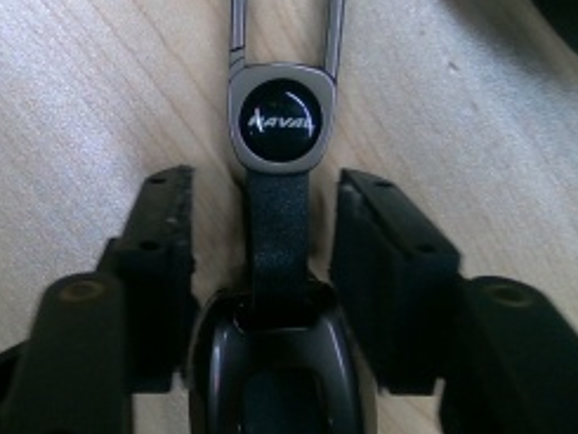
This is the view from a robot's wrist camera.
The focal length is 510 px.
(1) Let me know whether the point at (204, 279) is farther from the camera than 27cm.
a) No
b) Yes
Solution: a)
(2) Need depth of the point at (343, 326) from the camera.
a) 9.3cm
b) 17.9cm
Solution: a)
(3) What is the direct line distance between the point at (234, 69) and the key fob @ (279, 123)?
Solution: 1.9cm.
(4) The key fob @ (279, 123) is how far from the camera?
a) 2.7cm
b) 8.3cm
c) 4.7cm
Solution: b)
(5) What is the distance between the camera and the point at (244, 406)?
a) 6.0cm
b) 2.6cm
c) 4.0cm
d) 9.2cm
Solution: d)
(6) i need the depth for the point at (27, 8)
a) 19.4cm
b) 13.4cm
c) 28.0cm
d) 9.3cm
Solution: d)
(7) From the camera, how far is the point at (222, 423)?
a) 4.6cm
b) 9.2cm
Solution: b)
